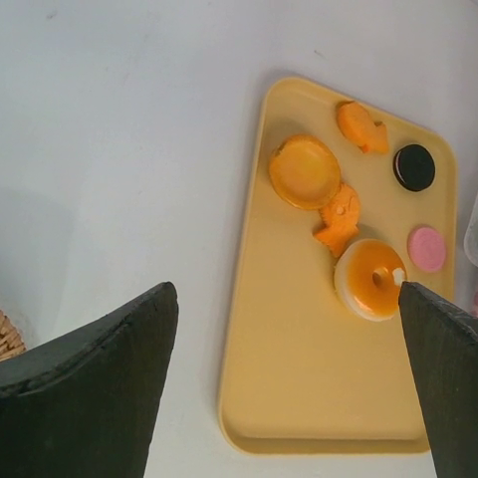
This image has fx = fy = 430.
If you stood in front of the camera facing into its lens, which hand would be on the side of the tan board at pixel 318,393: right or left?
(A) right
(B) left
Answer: (B)
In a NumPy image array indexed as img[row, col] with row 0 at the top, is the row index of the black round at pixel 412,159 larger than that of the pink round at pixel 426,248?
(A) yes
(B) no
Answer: (B)
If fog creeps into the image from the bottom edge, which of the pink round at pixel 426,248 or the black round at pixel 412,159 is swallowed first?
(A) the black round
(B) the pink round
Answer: (B)
